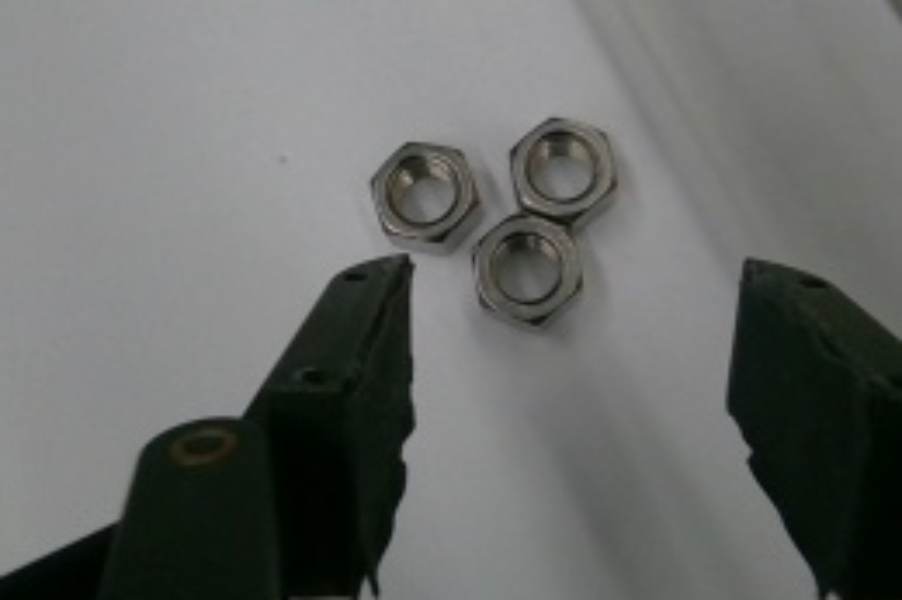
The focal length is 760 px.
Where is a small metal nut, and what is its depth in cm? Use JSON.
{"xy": [421, 161], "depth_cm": 16.5}
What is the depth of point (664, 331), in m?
0.160
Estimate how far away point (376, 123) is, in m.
0.175
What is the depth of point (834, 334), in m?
0.079
